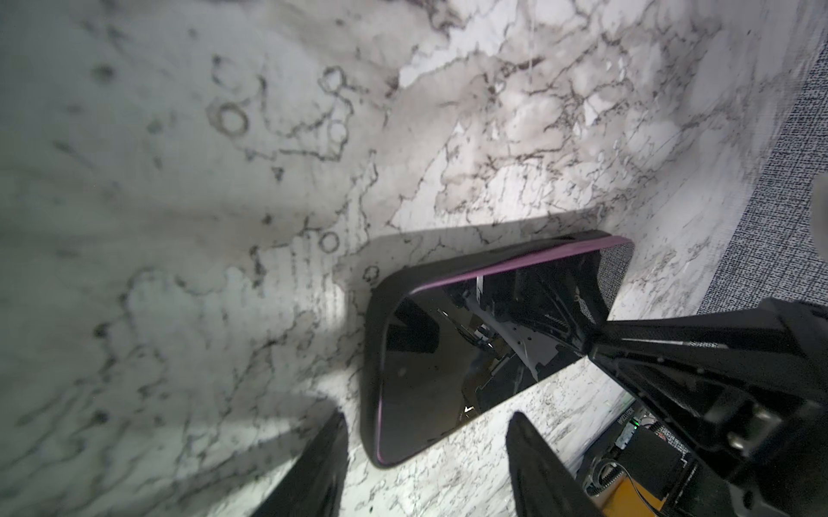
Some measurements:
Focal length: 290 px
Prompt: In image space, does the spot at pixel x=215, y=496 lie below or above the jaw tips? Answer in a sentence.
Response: In the photo, the spot at pixel x=215, y=496 is below the jaw tips.

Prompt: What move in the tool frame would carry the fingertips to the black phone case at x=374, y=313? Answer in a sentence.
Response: Move the gripper 0.014 m to the left, 0.037 m up and 0.009 m forward.

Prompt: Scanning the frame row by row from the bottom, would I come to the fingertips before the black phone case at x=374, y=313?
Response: Yes.

